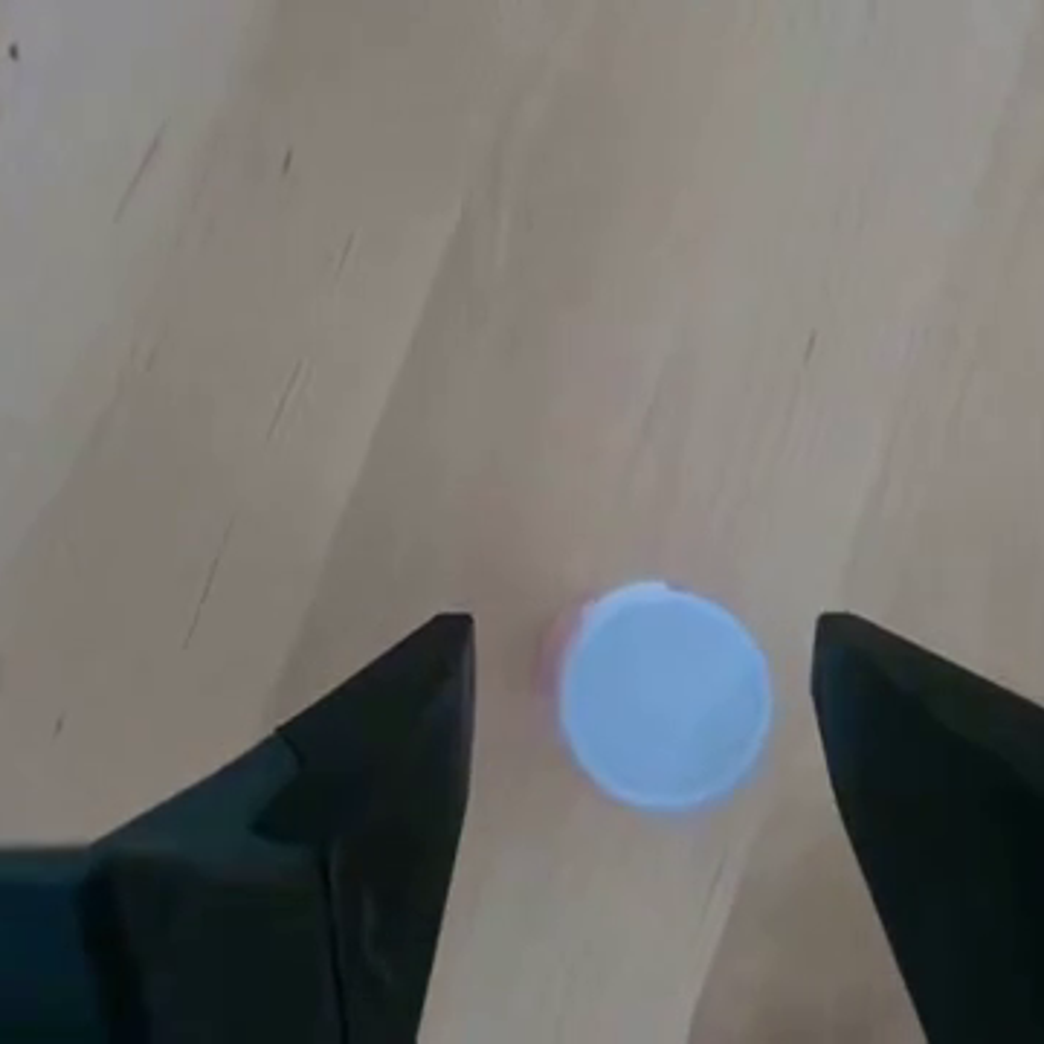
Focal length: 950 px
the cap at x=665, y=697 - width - 0.028 m.
